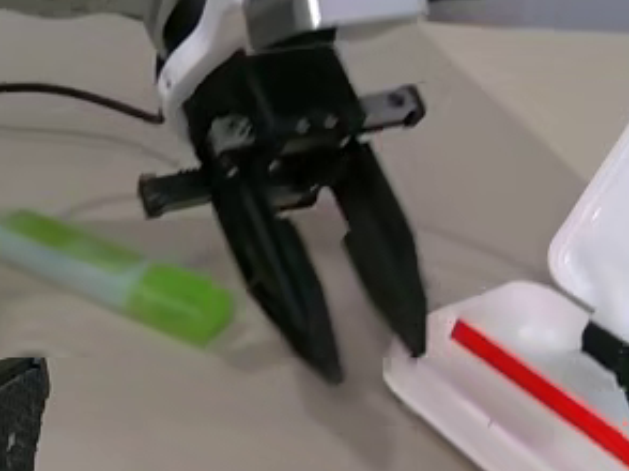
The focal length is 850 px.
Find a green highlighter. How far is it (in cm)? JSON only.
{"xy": [174, 300], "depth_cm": 31.6}
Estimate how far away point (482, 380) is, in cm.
30.7
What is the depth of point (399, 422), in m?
0.295
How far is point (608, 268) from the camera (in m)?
0.317
